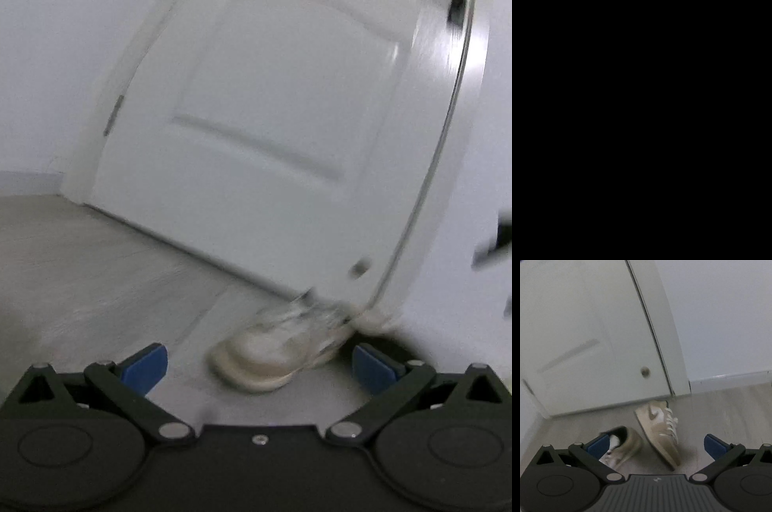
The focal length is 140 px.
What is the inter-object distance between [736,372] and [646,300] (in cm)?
39.9

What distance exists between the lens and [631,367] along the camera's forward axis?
52.1 centimetres

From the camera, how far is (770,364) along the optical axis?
409mm

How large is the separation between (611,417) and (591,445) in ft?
1.572

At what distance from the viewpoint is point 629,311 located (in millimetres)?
407

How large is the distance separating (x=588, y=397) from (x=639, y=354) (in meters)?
0.332

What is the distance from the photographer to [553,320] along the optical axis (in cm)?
44.3

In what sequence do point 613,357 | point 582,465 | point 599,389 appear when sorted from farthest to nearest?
point 599,389
point 613,357
point 582,465

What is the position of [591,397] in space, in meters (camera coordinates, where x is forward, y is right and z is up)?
(0.638, -0.255, -0.051)

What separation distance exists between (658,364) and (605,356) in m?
0.192

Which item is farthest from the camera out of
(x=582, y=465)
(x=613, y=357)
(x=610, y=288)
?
(x=613, y=357)

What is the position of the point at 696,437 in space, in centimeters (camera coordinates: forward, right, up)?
(36.6, 13.7, -14.3)

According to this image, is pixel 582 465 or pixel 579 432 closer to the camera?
pixel 582 465

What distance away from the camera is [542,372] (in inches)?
23.76

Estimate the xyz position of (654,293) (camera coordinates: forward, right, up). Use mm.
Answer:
(366, 20, 274)

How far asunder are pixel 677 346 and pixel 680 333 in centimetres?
4.4

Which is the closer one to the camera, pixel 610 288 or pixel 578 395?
pixel 610 288

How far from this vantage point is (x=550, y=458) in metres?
0.063

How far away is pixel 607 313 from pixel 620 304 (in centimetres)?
5.3

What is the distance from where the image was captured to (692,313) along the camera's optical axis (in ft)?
1.273

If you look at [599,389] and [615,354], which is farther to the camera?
[599,389]

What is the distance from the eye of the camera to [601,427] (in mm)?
528

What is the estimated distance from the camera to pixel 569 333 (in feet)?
1.545
